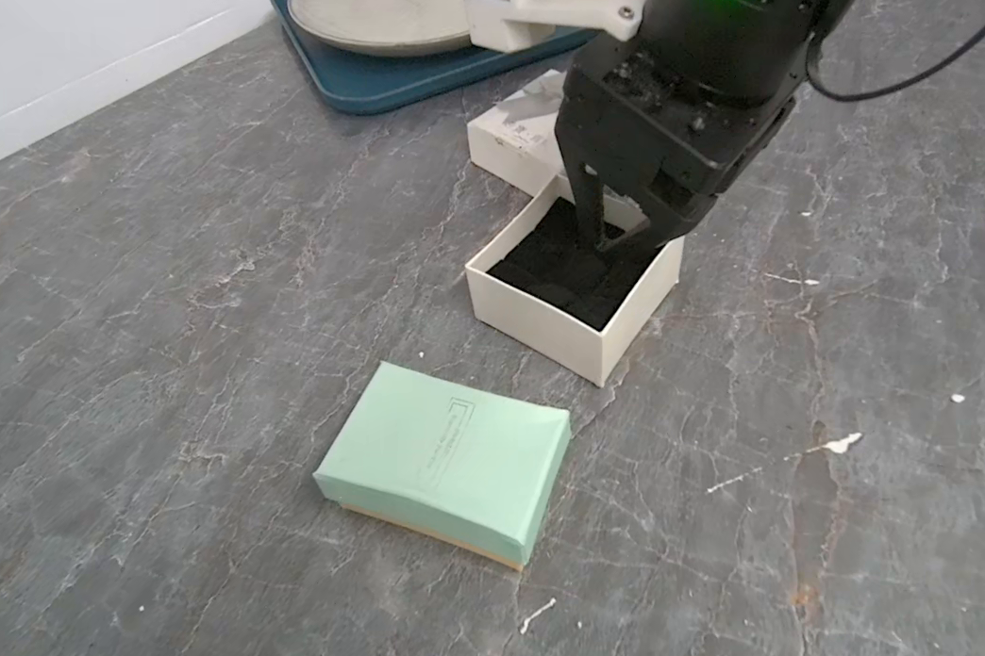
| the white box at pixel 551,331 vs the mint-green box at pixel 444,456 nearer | The mint-green box. |
